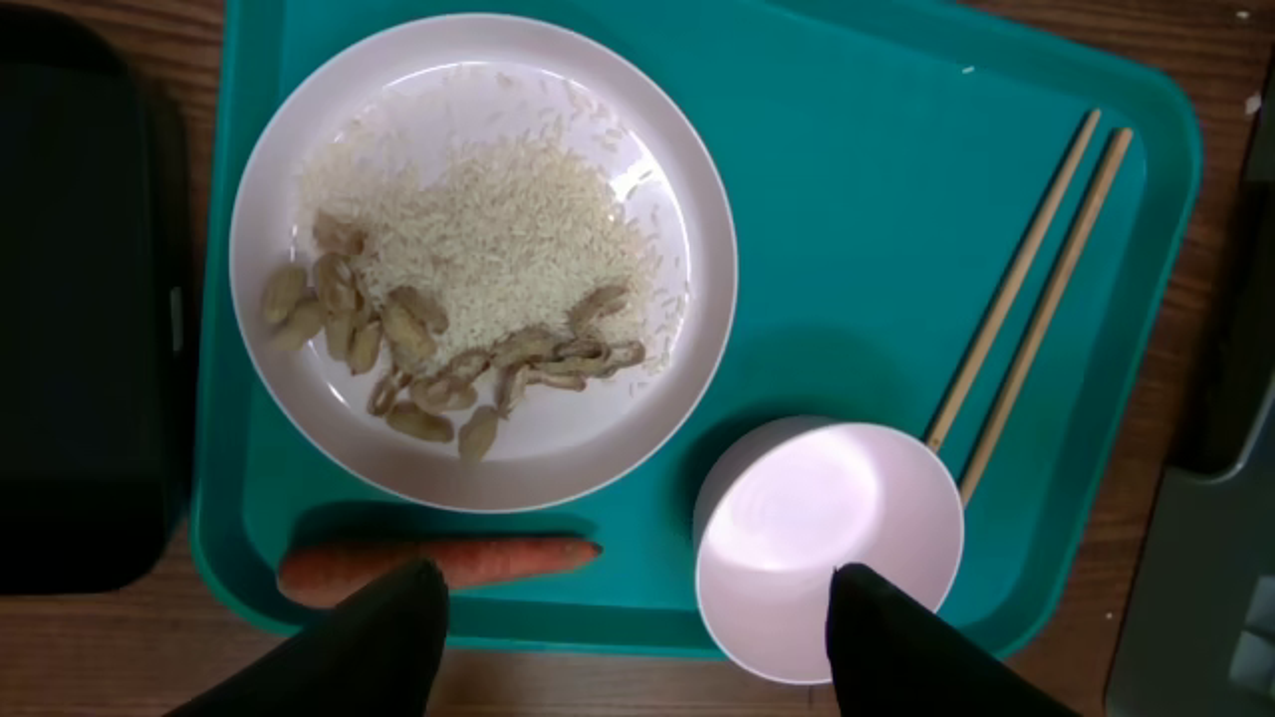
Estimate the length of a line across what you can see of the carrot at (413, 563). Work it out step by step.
True size: about 12.3 cm
Edges: (277, 582), (587, 539)
Size in pixels = sqrt((587 - 277)^2 + (582 - 539)^2) = 313 px
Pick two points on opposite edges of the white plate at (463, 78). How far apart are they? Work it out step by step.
True size: about 18.4 cm
Edges: (232, 262), (736, 262)
Size in pixels = 736 - 232 = 504 px
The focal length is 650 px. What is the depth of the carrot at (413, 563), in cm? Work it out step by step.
Distance = focal length * true size / size in pixels = 650 * 12.3 / 313 = 25.5 cm
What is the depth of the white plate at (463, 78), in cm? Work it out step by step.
Distance = focal length * true size / size in pixels = 650 * 18.4 / 504 = 23.7 cm
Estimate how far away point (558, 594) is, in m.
0.299
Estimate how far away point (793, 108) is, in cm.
27.0
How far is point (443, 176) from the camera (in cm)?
24.1
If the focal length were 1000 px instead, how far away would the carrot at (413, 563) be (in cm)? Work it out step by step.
Distance = focal length * true size / size in pixels = 1000 * 12.3 / 313 = 39.3 cm
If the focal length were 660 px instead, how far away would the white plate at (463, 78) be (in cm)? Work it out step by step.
Distance = focal length * true size / size in pixels = 660 * 18.4 / 504 = 24.1 cm
